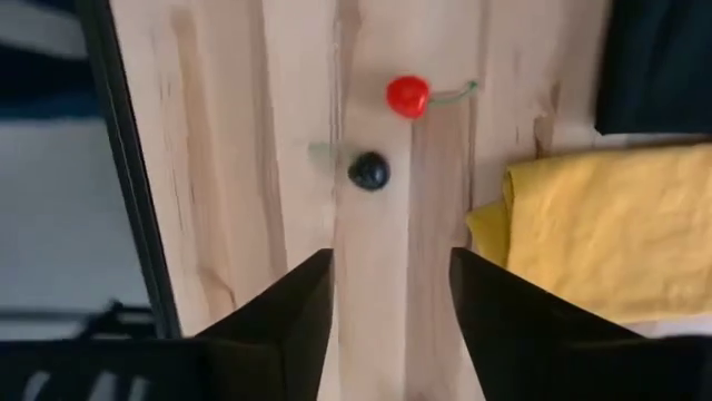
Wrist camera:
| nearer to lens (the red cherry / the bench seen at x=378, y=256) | the red cherry |
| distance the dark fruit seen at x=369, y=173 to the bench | 0.070 meters |
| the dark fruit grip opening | 0.025 meters |
